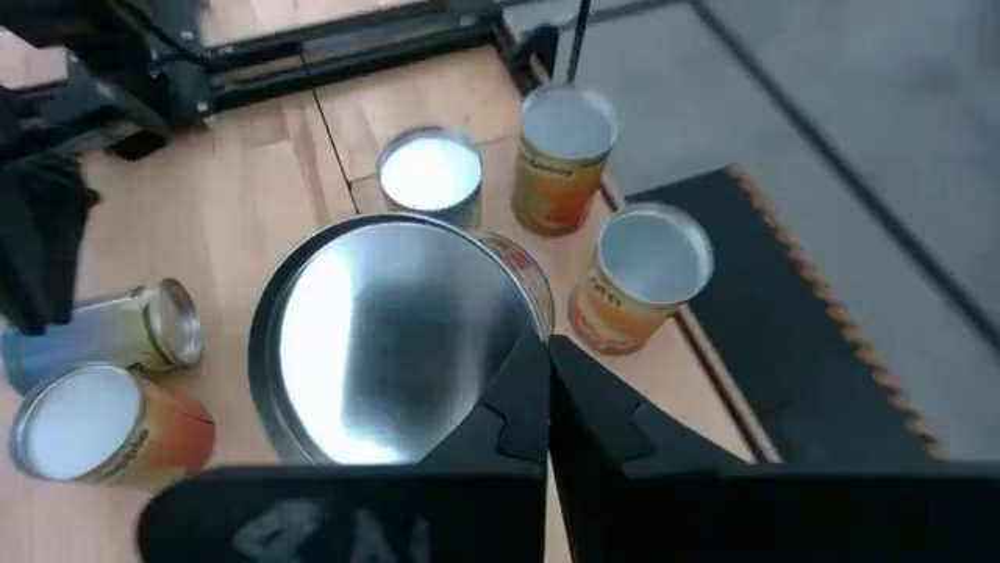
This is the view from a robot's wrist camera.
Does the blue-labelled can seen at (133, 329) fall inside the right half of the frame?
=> no
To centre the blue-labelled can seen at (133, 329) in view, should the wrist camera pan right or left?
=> left
